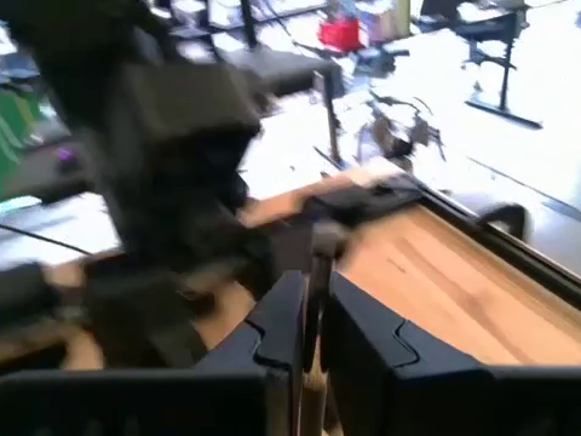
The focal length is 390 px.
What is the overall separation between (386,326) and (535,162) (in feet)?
8.887

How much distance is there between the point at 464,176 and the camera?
2361 mm

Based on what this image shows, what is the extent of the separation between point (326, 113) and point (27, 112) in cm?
191.7

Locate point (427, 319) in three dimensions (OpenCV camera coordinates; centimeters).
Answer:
(14.8, 10.9, 42.7)

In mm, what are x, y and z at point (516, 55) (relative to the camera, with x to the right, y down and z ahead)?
(1645, -1188, 2886)

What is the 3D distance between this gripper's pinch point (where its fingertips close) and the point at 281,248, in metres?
0.057

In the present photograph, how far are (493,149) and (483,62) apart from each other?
122.5 cm

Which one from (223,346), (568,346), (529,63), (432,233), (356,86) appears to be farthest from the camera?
(529,63)

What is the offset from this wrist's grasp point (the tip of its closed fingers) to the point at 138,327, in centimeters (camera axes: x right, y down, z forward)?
(-6.1, 2.0, 2.6)

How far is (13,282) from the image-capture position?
12.6 cm

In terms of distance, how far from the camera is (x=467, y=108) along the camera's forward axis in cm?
321.2

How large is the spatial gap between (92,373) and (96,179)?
0.168 m

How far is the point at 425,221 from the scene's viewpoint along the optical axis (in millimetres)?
575

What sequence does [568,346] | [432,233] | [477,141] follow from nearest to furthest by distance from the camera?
[568,346]
[432,233]
[477,141]

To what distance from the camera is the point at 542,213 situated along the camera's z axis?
1942mm

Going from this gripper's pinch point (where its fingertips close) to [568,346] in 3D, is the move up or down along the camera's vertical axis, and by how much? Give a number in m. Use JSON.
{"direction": "down", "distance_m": 0.103}

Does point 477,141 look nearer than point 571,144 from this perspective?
No

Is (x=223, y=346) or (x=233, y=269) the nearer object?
(x=223, y=346)

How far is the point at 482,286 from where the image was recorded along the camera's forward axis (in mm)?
453

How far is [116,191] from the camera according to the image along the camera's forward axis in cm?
16.5

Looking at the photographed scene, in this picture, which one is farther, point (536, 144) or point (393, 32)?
point (536, 144)

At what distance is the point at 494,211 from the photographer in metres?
0.510

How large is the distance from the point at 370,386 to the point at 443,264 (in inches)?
18.19

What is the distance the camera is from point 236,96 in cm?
14.5

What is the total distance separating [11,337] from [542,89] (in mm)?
3960

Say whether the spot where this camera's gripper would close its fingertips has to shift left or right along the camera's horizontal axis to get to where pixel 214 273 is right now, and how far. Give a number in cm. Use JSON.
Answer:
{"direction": "left", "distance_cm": 4.1}

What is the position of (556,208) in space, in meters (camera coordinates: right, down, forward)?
(1.312, -0.045, 1.959)
